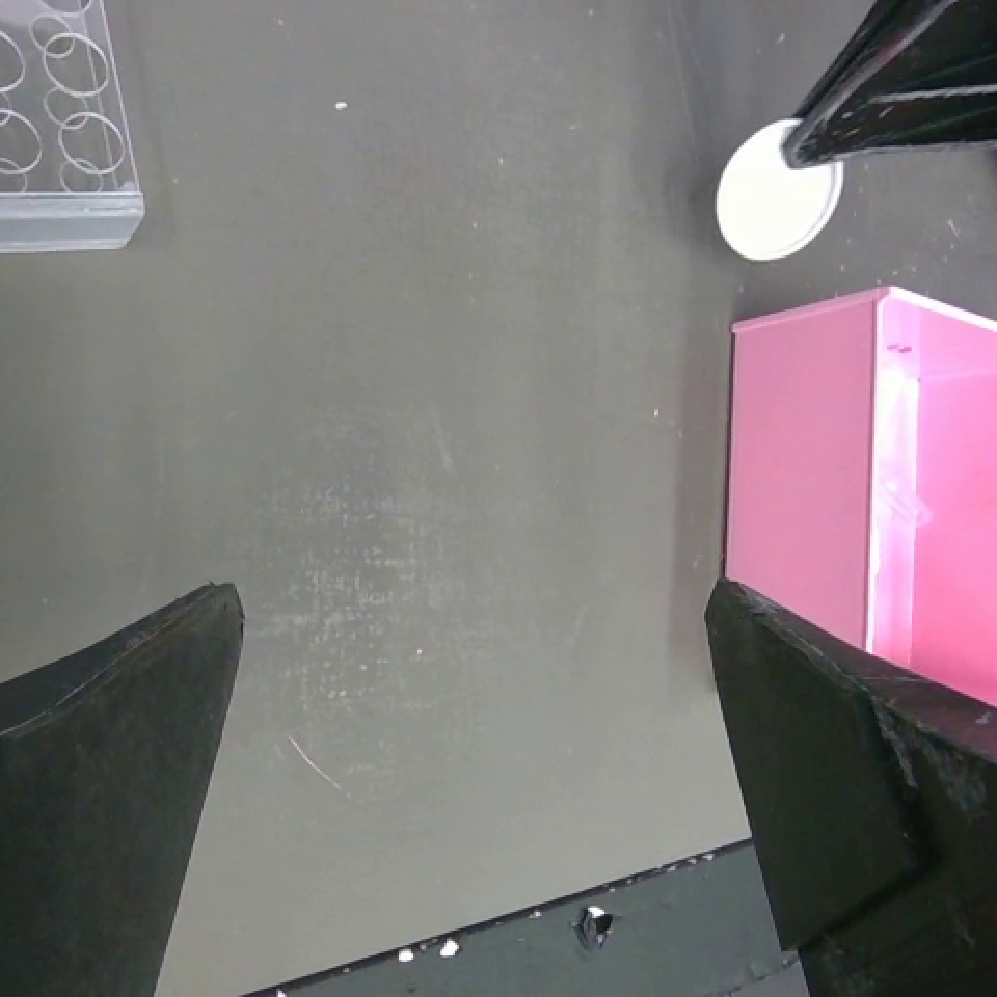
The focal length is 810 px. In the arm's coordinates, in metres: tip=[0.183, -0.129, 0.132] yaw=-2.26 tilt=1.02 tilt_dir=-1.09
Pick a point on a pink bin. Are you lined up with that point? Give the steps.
Pink bin: pixel (896, 489)
Where the gripper would land if it went straight down: (265, 573)
Offset right in the image ≈ 0.331 m
Offset up in the image ≈ 0.033 m
Image right, in the arm's axes = (cos(yaw), sin(yaw)) = (cos(-2.26), sin(-2.26)) = (-0.636, -0.772)
Image up, in the arm's axes = (-sin(yaw), cos(yaw)) = (0.772, -0.636)
Move = offset right × image right + offset up × image up = 0.331 × (-0.636, -0.772) + 0.033 × (0.772, -0.636) = (-0.185, -0.277) m
New position = tip + move = (0.183, -0.129) + (-0.185, -0.277) = (-0.002, -0.406) m
Length of the move = √((-0.185)² + (-0.277)²) = 0.333 m
Lined up (within 0.02 m)? 0.333 ≥ 0.02, so no
